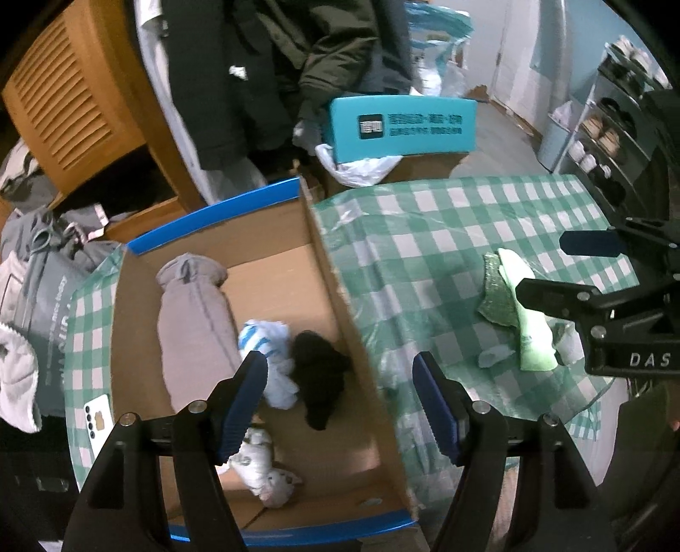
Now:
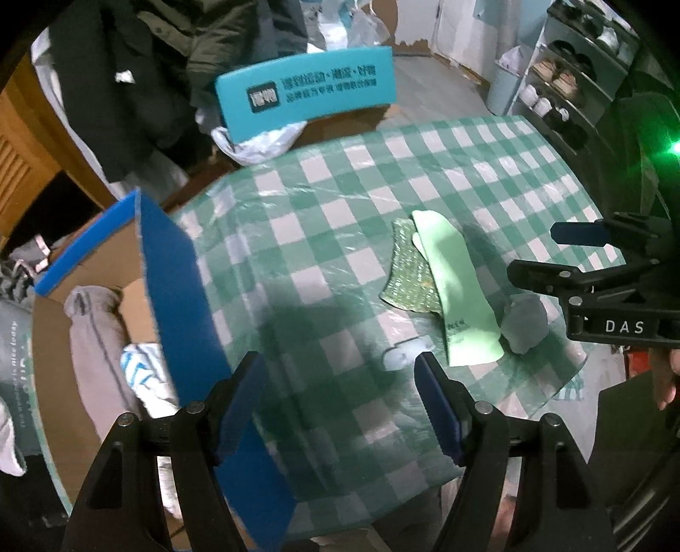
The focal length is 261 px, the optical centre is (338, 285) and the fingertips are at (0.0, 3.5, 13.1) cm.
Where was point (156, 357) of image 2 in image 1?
[280, 335]
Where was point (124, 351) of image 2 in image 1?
[246, 324]
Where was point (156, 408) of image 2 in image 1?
[276, 382]
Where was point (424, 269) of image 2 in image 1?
[507, 294]
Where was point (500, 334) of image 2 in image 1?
[555, 350]
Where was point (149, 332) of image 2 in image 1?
[259, 313]
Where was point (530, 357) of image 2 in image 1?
[574, 370]
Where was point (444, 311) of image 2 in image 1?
[520, 326]
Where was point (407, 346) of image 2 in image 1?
[494, 350]
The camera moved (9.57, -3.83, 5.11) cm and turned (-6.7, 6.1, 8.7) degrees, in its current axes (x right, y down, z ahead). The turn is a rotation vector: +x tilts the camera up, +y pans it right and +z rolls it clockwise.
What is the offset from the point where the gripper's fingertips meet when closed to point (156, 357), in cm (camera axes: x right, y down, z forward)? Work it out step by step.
In image 1: (280, 335)
Lens distortion: too large to triangulate
Depth ≈ 19.8 cm
Right of the camera ≈ -17.4 cm
Down from the camera ≈ 6.9 cm
Offset = (right, down, depth) - fingertips = (-17.4, 6.9, 19.8) - (0.0, 3.5, 13.1) = (-17.4, 3.4, 6.7) cm
Between the fingers? no
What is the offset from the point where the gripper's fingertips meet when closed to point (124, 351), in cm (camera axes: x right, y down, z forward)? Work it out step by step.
In image 1: (246, 324)
Lens distortion: too large to triangulate
Depth ≈ 18.1 cm
Right of the camera ≈ -20.5 cm
Down from the camera ≈ 6.3 cm
Offset = (right, down, depth) - fingertips = (-20.5, 6.3, 18.1) - (0.0, 3.5, 13.1) = (-20.5, 2.8, 5.0) cm
Between the fingers? no
